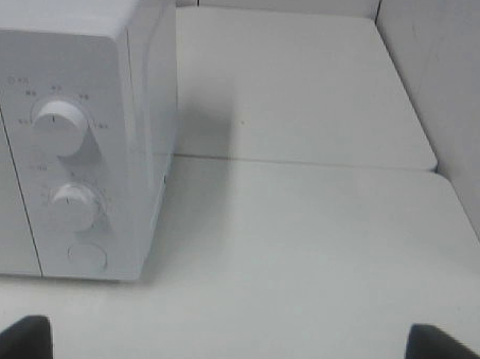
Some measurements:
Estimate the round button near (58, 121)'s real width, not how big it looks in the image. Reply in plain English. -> My estimate is 0.037 m.
